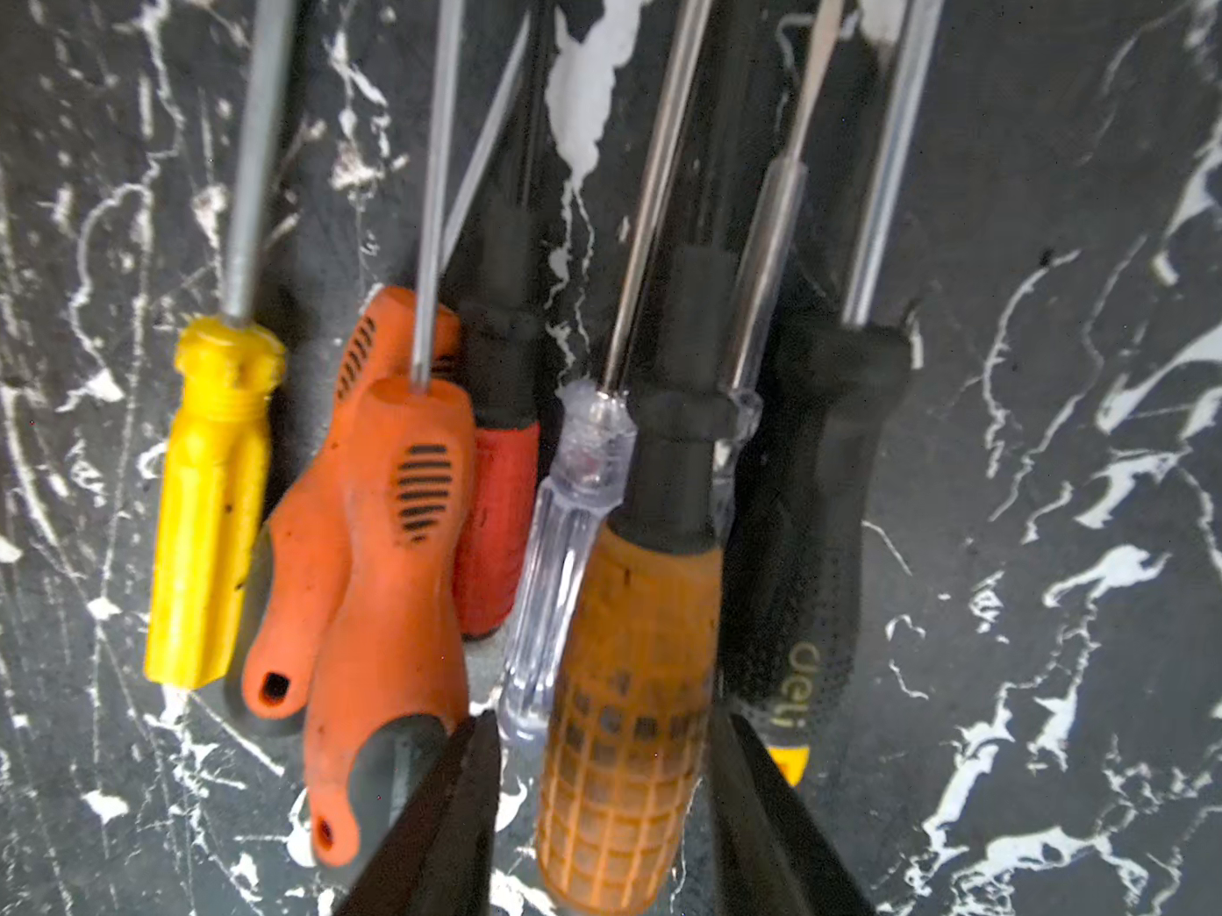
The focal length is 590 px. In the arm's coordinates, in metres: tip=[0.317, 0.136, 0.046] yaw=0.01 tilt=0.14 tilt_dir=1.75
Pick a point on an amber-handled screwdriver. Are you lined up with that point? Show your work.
Amber-handled screwdriver: pixel (634, 697)
Spot straight below the gripper: (609, 746)
Error right in the picture ~ 0.003 m
Error up in the picture ~ 0.012 m
Picture right, in the arm's axes = (cos(yaw), sin(yaw)) = (cos(0.01), sin(0.01)) = (1.000, 0.010)
Picture up, in the arm's axes = (-sin(yaw), cos(yaw)) = (-0.010, 1.000)
Move = error right * picture right + error up * picture up = 0.003 * (1.000, 0.010) + 0.012 * (-0.010, 1.000) = (0.003, 0.012) m
Goal = tip + move = (0.317, 0.136) + (0.003, 0.012) = (0.320, 0.148) m
Distance to move = sqrt(0.003**2 + 0.012**2) = 0.012 m
Lined up (within 0.02 m)? 0.012 < 0.02, so yes
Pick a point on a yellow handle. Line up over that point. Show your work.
Yellow handle: pixel (211, 505)
Spot straight below the gripper: (609, 746)
Error right in the picture ~ -0.072 m
Error up in the picture ~ 0.030 m
Picture right, in the arm's axes = (cos(yaw), sin(yaw)) = (cos(0.01), sin(0.01)) = (1.000, 0.010)
Picture up, in the arm's axes = (-sin(yaw), cos(yaw)) = (-0.010, 1.000)
Move = error right * picture right + error up * picture up = -0.072 * (1.000, 0.010) + 0.030 * (-0.010, 1.000) = (-0.072, 0.029) m
Goal = tip + move = (0.317, 0.136) + (-0.072, 0.029) = (0.245, 0.165) m
Distance to move = sqrt((-0.072)**2 + 0.029**2) = 0.078 m
Lined up before the move (within 0.02 m)? 0.078 >= 0.02, so no
